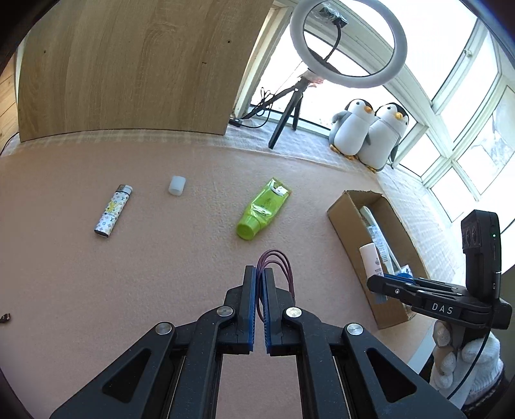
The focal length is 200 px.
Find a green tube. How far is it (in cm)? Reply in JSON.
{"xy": [265, 205], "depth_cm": 30.7}
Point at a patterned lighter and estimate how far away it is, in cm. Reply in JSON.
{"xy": [111, 213], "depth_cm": 20.1}
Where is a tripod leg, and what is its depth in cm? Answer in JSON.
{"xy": [297, 95], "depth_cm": 40.2}
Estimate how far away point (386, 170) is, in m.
0.79
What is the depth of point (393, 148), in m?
0.61
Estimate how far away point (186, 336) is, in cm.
6.4
